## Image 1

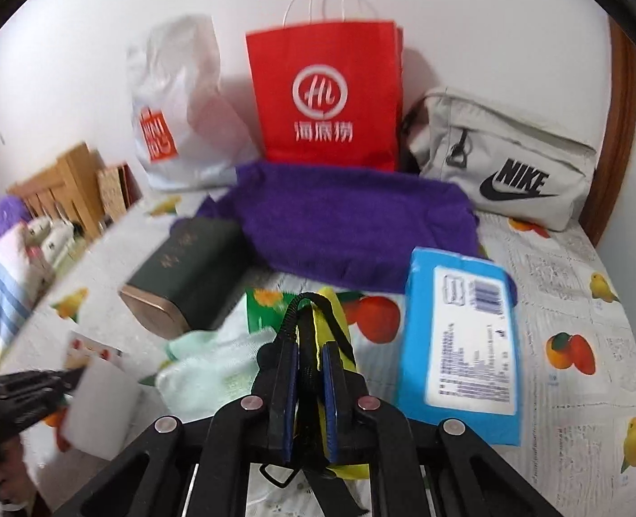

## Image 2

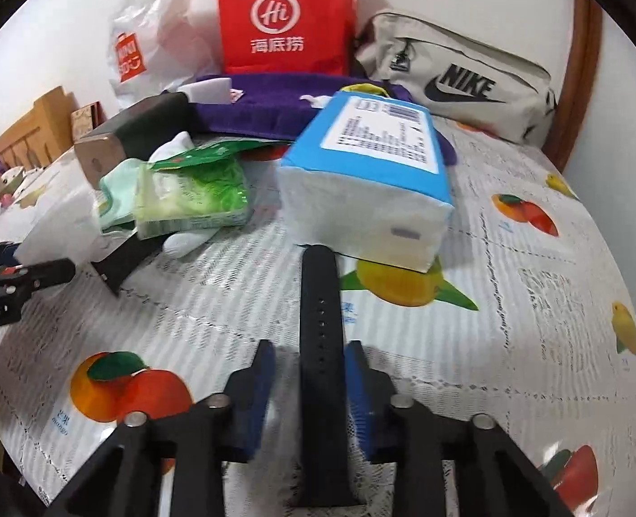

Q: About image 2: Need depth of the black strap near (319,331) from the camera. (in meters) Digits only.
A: 0.125
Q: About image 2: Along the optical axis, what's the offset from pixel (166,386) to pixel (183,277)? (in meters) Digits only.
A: 0.043
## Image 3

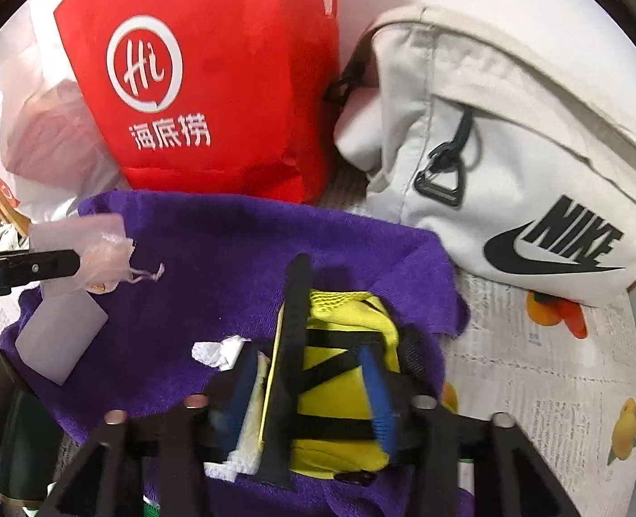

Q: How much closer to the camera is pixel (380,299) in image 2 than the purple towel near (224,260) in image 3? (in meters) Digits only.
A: 0.066
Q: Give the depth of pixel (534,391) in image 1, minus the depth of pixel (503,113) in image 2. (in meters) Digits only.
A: -0.168
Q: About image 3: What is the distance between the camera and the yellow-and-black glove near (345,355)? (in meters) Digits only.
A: 0.139
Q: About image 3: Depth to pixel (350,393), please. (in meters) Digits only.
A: 0.128
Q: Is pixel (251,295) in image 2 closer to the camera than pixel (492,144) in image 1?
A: yep
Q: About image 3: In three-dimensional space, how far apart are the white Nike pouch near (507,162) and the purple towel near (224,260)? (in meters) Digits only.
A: 0.212
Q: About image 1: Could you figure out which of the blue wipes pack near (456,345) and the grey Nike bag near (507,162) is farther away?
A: grey Nike bag
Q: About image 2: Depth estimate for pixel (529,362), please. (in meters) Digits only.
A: 0.116
